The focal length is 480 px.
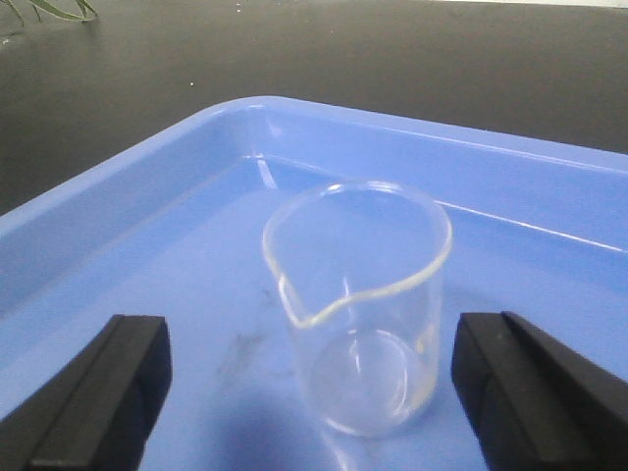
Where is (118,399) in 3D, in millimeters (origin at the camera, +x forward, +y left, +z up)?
(78, 31, -29)

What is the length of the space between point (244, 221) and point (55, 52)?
1.516 ft

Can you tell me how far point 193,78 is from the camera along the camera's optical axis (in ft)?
1.415

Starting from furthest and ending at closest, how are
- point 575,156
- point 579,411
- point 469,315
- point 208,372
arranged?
point 575,156, point 208,372, point 469,315, point 579,411

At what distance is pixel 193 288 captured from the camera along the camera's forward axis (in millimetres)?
204

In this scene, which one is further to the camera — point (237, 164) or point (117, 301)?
point (237, 164)

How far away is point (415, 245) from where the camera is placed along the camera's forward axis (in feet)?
0.682

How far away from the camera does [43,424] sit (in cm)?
7.1

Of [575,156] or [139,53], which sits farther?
[139,53]

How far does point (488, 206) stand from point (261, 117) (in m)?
0.130

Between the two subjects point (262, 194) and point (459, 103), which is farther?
point (459, 103)

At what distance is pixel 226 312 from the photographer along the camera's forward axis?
190 millimetres

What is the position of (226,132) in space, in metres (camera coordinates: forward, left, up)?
(0.269, 0.049, 0.048)

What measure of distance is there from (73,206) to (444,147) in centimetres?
16.5

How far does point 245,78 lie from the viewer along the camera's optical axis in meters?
0.418

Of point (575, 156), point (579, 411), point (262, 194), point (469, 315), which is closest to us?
point (579, 411)

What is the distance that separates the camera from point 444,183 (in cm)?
21.8

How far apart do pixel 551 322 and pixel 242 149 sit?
0.177 metres

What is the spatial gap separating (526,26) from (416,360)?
1.321 ft

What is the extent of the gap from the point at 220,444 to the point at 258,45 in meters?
0.429

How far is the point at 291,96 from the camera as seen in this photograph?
369mm

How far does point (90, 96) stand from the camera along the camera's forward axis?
42.3cm

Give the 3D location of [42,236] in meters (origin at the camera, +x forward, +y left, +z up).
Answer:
(0.204, 0.113, -0.007)
